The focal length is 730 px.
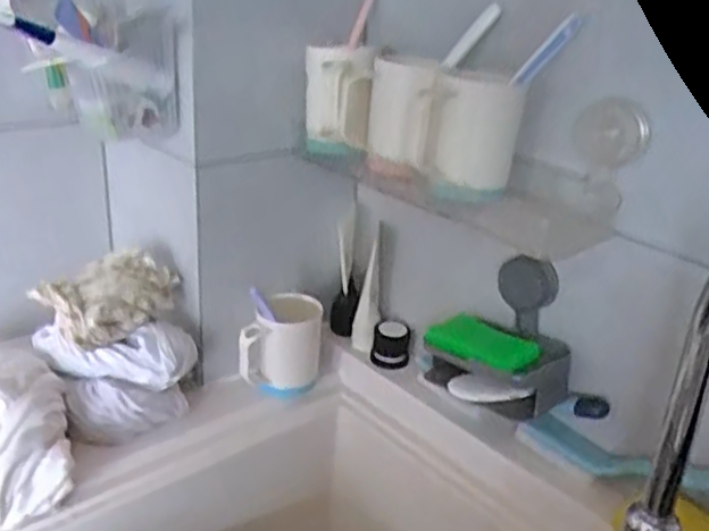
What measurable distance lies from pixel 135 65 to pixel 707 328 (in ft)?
1.753

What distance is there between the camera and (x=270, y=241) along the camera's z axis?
2.834 feet

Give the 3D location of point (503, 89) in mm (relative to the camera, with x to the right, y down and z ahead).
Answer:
(132, -156, 643)

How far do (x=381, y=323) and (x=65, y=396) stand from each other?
0.365m

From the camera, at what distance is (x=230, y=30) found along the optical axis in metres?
0.738

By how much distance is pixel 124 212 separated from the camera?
925 millimetres

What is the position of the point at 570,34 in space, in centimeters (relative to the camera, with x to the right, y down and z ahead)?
(18.7, -19.9, 63.0)

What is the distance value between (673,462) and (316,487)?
470 mm

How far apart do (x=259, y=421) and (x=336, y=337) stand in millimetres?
189

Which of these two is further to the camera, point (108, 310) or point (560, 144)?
point (108, 310)

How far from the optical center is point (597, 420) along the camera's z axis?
2.306 feet

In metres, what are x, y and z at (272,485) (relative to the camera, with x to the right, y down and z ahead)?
(-0.098, 0.260, 0.865)

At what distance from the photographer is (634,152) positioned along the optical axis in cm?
61.3

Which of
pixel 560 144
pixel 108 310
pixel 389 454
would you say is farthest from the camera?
pixel 389 454

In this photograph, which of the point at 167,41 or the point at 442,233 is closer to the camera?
the point at 167,41

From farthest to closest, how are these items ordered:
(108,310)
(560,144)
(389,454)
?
(389,454) > (108,310) > (560,144)

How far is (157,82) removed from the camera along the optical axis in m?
0.711

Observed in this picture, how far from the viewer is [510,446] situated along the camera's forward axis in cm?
78.0

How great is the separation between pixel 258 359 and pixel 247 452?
4.20 inches

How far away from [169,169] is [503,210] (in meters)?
0.398

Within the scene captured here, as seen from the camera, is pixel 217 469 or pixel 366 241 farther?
pixel 366 241

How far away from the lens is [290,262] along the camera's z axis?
0.889 m

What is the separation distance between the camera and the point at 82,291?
30.64 inches
